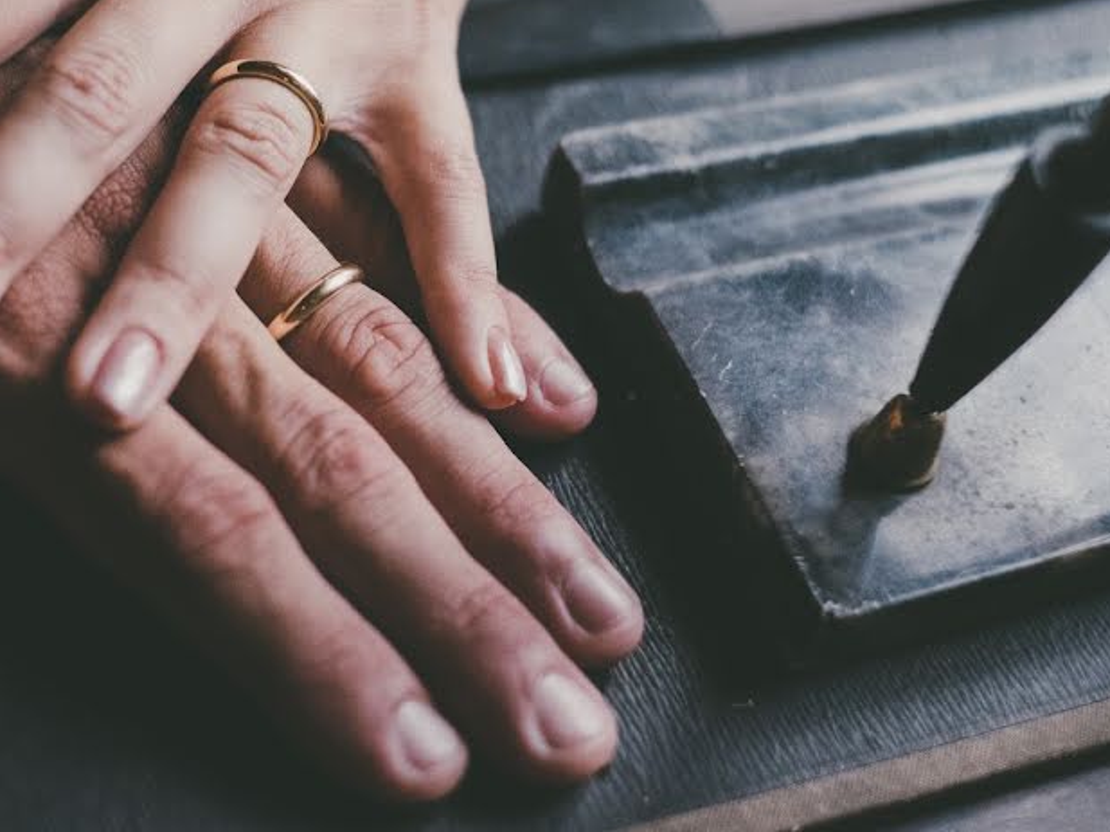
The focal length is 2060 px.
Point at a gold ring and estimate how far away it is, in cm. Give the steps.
Position in the image: (281, 80)
Edge pixels: (229, 62), (328, 117)
Span in the image = √((328 - 229)² + (117 - 62)²) = 113 px
True span ≈ 1.9 cm
Distance from the camera = focal length × true span / span in the image = 2060 × 1.9 / 113 = 34.6 cm
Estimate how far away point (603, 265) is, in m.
0.352
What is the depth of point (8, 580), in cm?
31.6
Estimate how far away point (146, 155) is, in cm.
34.2
